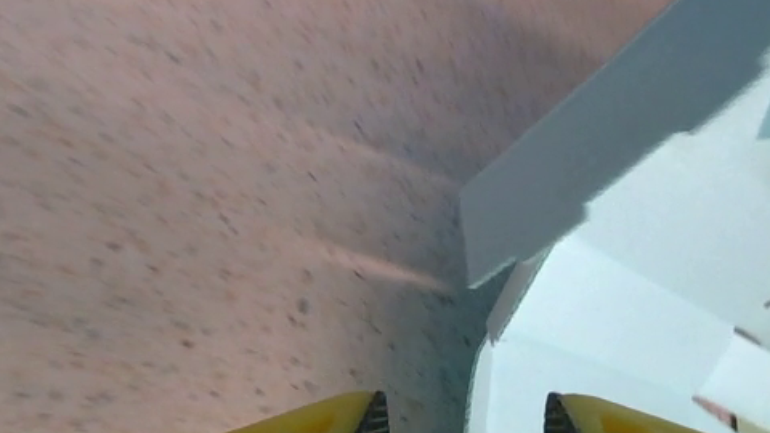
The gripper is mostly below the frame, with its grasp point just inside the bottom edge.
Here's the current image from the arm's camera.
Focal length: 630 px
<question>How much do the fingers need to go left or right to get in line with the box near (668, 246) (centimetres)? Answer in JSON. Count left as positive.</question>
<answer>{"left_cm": -7.9}</answer>
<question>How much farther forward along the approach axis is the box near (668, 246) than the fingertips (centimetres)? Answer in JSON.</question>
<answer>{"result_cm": 14.4}</answer>
